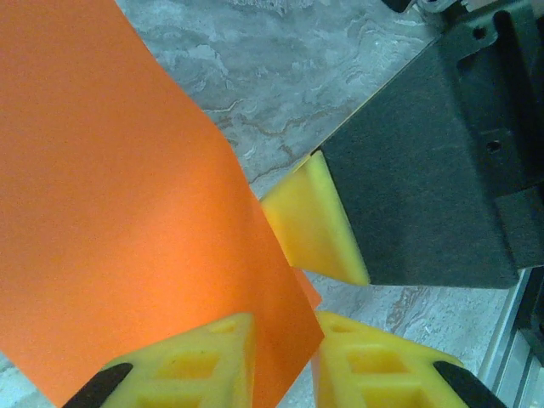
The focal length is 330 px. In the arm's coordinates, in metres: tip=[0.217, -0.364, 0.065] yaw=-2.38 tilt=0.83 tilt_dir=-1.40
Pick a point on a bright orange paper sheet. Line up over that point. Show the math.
Bright orange paper sheet: at (137, 237)
Where the gripper would land: (217, 313)
Offset right in the image: about -0.033 m
Offset up in the image: about 0.029 m
Image right, in the arm's axes = (cos(yaw), sin(yaw)) = (cos(-2.38), sin(-2.38)) = (-0.724, -0.690)
Image up, in the arm's axes = (-sin(yaw), cos(yaw)) = (0.690, -0.724)
Move = offset right * image right + offset up * image up = -0.033 * (-0.724, -0.690) + 0.029 * (0.690, -0.724) = (0.044, 0.002) m
Target = tip + move = (0.217, -0.364) + (0.044, 0.002) = (0.261, -0.362) m
Length of the move = sqrt(0.044^2 + 0.002^2) = 0.044 m
Lined up already (within 0.02 m)? 0.044 >= 0.02, so no
